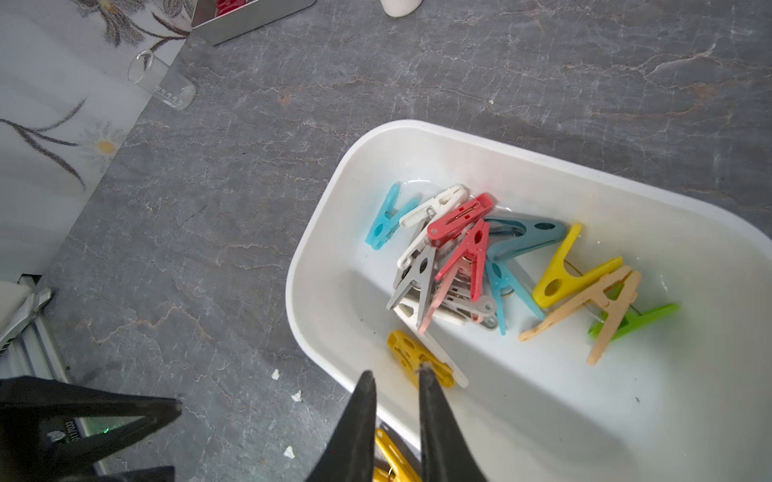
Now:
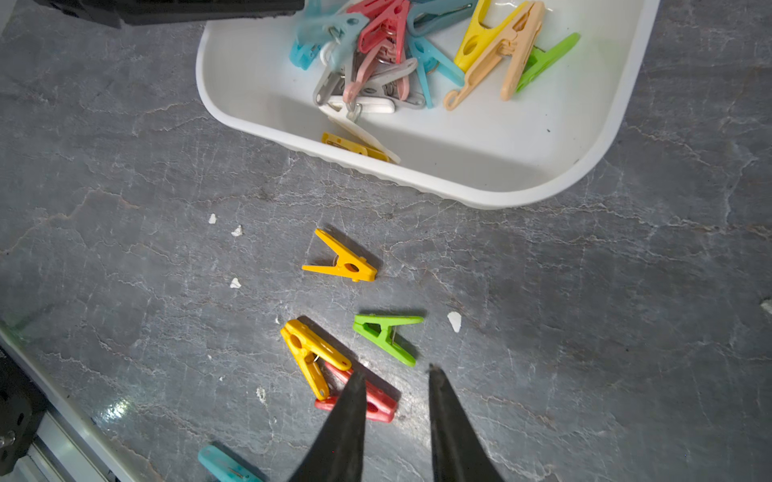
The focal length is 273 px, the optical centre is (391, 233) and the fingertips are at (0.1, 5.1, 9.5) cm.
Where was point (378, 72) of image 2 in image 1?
[452, 293]
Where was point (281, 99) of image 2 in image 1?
[353, 275]
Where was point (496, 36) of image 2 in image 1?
[583, 290]
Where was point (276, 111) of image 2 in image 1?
[348, 292]
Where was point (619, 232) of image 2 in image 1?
out of view
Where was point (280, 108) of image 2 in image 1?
[351, 287]
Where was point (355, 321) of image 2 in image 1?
out of view
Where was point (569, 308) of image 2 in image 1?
out of view
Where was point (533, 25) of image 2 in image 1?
[629, 298]
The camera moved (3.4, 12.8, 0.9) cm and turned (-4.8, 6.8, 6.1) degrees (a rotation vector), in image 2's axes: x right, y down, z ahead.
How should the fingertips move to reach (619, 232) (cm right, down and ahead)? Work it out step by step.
Same point in image 1: out of view, so can't triangulate
Depth ≈ 16.5 cm
Right of the camera = (x - centre x) × depth / focal length = (619 - 391) × 16.5 / 273 = 13.8 cm
Down from the camera = (y - centre y) × depth / focal length = (232 - 233) × 16.5 / 273 = -0.1 cm
From the fingertips = (right, down, depth) - fingertips = (13.8, -0.1, 16.5) - (0.1, 5.1, 9.5) = (13.7, -5.2, 7.0) cm
If I closed now, would that point be between the fingertips? no
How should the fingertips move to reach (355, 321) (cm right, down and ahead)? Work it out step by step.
Same point in image 1: out of view, so can't triangulate
Depth ≈ 19.2 cm
Right of the camera ≈ -2.5 cm
Down from the camera ≈ 5.8 cm
From the fingertips = (right, down, depth) - fingertips = (-2.5, 5.8, 19.2) - (0.1, 5.1, 9.5) = (-2.6, 0.7, 9.7) cm
If I closed now, would that point be between the fingertips? no
